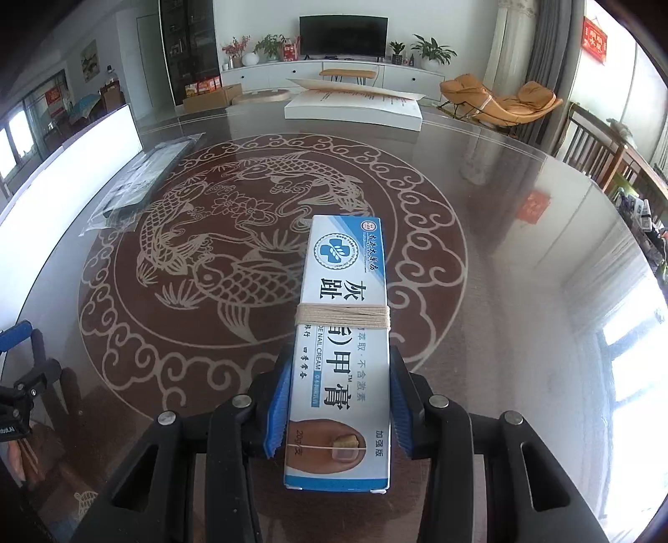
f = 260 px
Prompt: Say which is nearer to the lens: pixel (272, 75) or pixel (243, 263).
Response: The nearer one is pixel (243, 263).

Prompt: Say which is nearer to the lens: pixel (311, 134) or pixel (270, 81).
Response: The nearer one is pixel (311, 134).

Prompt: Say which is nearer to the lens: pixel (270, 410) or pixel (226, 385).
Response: The nearer one is pixel (270, 410).

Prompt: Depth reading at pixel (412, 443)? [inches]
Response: Estimated at 2.5 in.

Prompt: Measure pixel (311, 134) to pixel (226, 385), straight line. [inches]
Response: ~12.2 in

